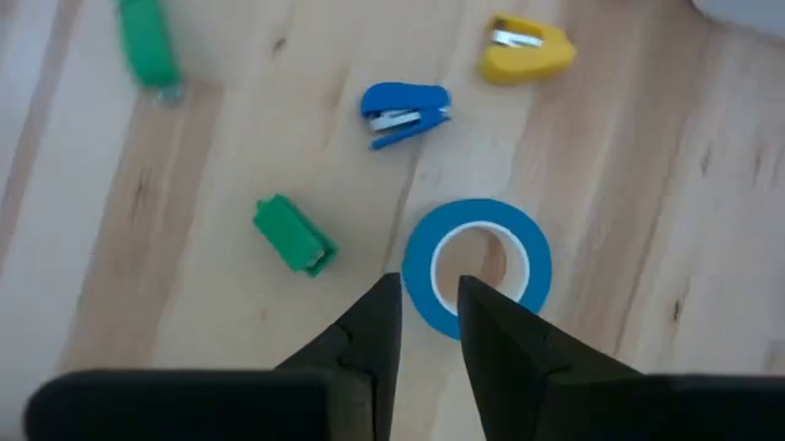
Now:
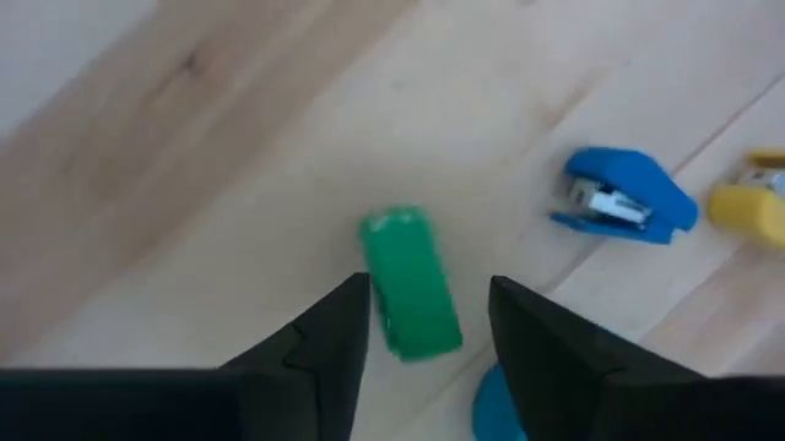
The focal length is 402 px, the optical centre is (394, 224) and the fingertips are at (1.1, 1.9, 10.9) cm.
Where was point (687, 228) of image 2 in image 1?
[449, 103]
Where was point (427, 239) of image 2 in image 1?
[290, 206]
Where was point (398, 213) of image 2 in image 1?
[264, 199]
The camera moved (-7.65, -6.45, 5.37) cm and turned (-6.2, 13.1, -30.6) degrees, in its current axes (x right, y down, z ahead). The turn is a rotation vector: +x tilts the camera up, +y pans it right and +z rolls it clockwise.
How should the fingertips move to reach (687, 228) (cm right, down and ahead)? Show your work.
Same point in image 1: (449, 103)
Lens distortion: small
Corrected for the turn = (449, 103) rotated by (6.2, -13.1, 30.6) degrees = (427, 81)
Shift in x = 427 - 687 = -260 px
Pixels from centre = 427 - 394 = 33 px
Depth = (focal length * move right - pixels from centre * move ahead) / shift = (402 * (-7.65) - 33 * 5.37) / (-260) = (-3075.3 - 177.21) / (-260) = -3252.51 / (-260) = 12.5 cm
Right of the camera = (x - centre x) * depth / focal length = (687 - 394) * 12.5 / 402 = 9.1 cm
Down from the camera = (y - centre y) * depth / focal length = (228 - 224) * 12.5 / 402 = 0.1 cm
From the fingertips = (right, down, depth) - fingertips = (9.1, 0.1, 12.5) - (1.1, 1.9, 10.9) = (8.0, -1.8, 1.6) cm
Would the fingertips close on that exact spot? no
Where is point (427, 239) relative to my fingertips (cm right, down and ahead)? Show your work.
Same point in image 1: (290, 206)
Lens distortion: small
Corrected for the turn = (290, 206) rotated by (6.2, -13.1, 30.6) degrees = (225, 79)
Shift in x = 225 - 427 = -202 px
Pixels from centre = 225 - 394 = -169 px
Depth = (focal length * move right - pixels from centre * move ahead) / shift = (402 * (-7.65) - (-169) * 5.37) / (-202) = (-3075.3 - (-907.53)) / (-202) = -2167.77 / (-202) = 10.7 cm
Right of the camera = (x - centre x) * depth / focal length = (427 - 394) * 10.7 / 402 = 0.9 cm
Down from the camera = (y - centre y) * depth / focal length = (239 - 224) * 10.7 / 402 = 0.4 cm
From the fingertips = (right, down, depth) - fingertips = (0.9, 0.4, 10.7) - (1.1, 1.9, 10.9) = (-0.2, -1.5, -0.2) cm
Would the fingertips close on that exact spot? maybe
